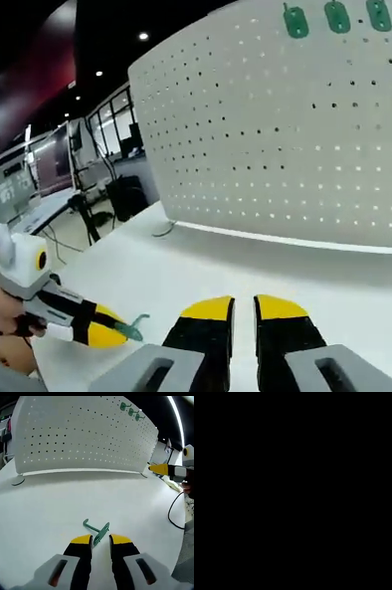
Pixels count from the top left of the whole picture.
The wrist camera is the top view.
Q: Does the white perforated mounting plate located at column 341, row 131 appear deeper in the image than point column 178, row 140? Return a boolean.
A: false
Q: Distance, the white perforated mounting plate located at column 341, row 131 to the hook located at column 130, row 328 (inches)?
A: 13.5 in
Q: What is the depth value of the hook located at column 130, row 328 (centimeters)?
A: 21.3 cm
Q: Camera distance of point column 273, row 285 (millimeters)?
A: 240 mm
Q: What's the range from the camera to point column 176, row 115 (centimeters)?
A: 34.7 cm
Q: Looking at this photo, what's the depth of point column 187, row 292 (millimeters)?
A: 278 mm
